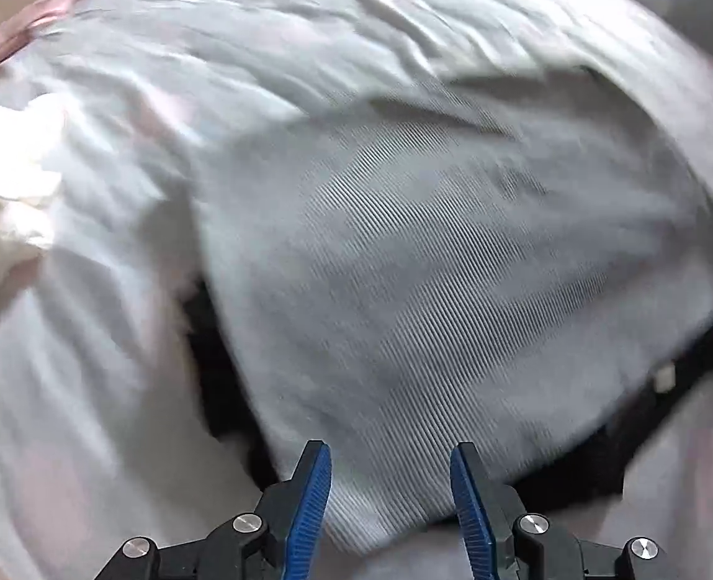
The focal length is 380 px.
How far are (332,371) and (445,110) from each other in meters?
0.20

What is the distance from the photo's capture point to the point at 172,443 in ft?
0.54

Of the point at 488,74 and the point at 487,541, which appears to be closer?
the point at 487,541

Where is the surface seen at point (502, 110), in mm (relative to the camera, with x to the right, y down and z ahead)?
(105, -141, 254)

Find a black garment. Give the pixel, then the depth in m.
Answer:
[668,403], 0.173 m

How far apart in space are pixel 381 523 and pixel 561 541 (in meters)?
0.10

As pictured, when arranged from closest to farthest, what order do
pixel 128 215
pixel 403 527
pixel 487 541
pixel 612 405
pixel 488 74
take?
pixel 487 541, pixel 403 527, pixel 612 405, pixel 128 215, pixel 488 74

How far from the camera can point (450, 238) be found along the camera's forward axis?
0.20 metres

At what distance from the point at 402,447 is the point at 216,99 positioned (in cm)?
28.4

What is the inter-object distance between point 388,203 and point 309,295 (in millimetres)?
66

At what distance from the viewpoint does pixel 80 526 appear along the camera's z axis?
14.1cm

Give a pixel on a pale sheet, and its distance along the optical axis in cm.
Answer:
(66, 403), 17.0 cm

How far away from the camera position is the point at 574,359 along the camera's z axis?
0.18 meters

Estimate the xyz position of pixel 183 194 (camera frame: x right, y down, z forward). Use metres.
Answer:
(-0.111, -0.065, 0.225)

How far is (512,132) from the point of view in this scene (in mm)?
241

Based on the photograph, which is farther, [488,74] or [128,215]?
[488,74]

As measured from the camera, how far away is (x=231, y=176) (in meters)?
0.22

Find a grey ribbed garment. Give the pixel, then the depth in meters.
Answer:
(451, 304), 0.180 meters

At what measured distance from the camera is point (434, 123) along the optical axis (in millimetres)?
246

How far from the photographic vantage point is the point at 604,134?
0.25m
